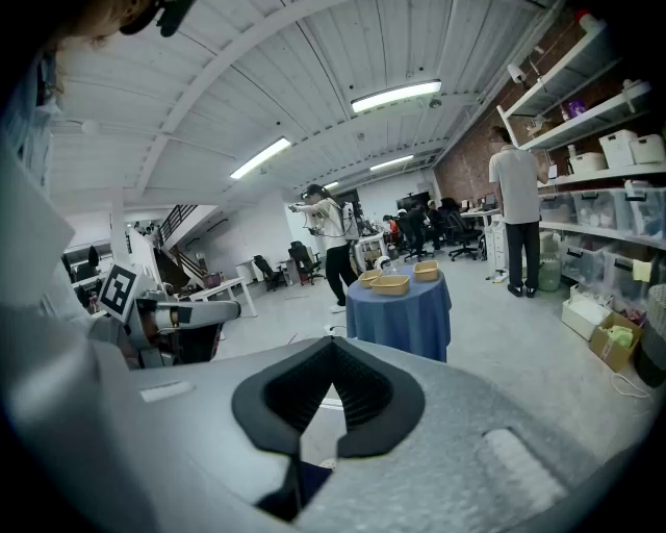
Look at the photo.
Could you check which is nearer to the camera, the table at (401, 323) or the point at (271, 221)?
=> The table at (401, 323)
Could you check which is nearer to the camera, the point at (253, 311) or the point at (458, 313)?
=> The point at (458, 313)
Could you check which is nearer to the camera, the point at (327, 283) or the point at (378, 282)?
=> The point at (378, 282)
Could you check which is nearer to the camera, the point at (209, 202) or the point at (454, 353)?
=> The point at (454, 353)
